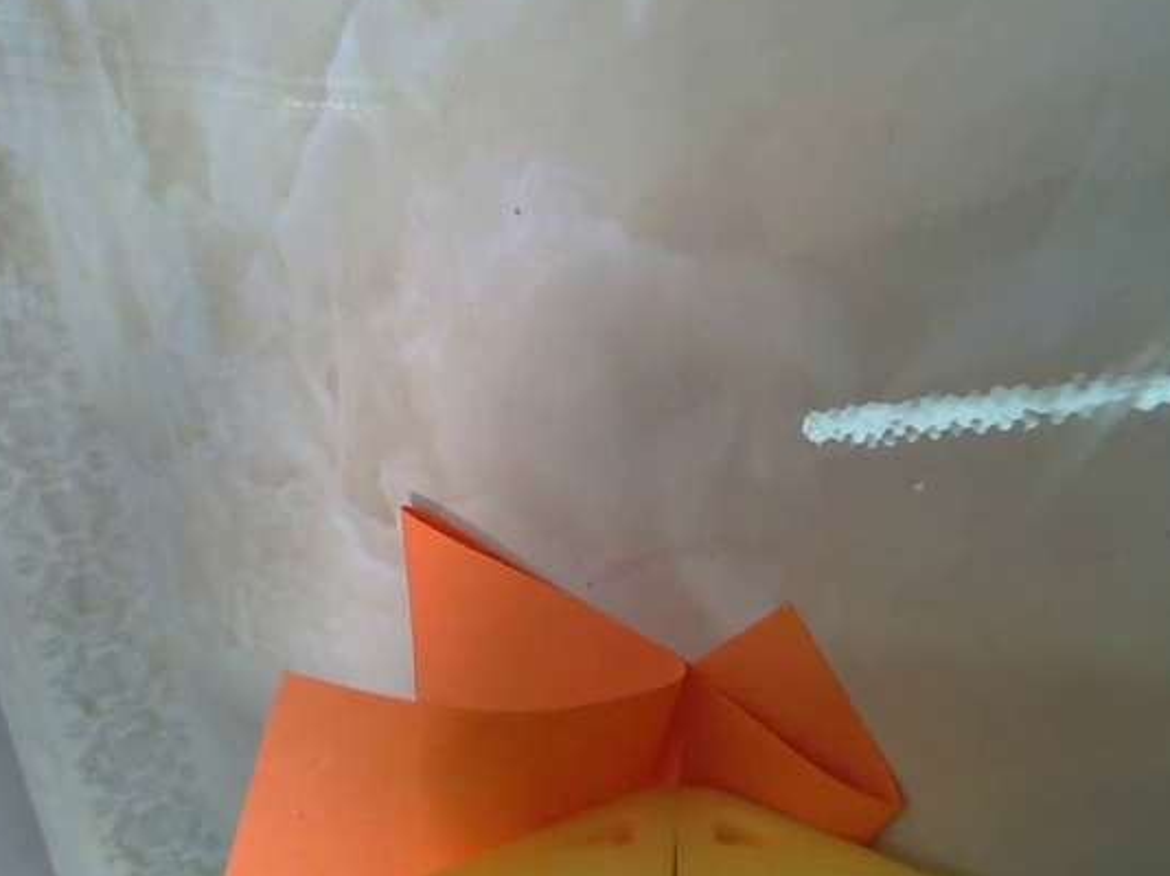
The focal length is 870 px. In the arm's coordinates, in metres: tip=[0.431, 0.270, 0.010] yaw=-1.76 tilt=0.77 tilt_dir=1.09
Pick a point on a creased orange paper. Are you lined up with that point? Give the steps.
Creased orange paper: pixel (540, 660)
Spot straight below the gripper: (684, 827)
Gap right in the image ~ -0.021 m
Gap up in the image ~ 0.014 m
Image right, in the arm's axes = (cos(yaw), sin(yaw)) = (cos(-1.76), sin(-1.76)) = (-0.188, -0.982)
Image up, in the arm's axes = (-sin(yaw), cos(yaw)) = (0.982, -0.188)
Move = gap right * image right + gap up * image up = -0.021 * (-0.188, -0.982) + 0.014 * (0.982, -0.188) = (0.018, 0.018) m
Target = tip + move = (0.431, 0.270) + (0.018, 0.018) = (0.449, 0.288) m
Length of the move = sqrt(0.018**2 + 0.018**2) = 0.025 m
Lined up (within 0.02 m)? 0.025 >= 0.02, so no
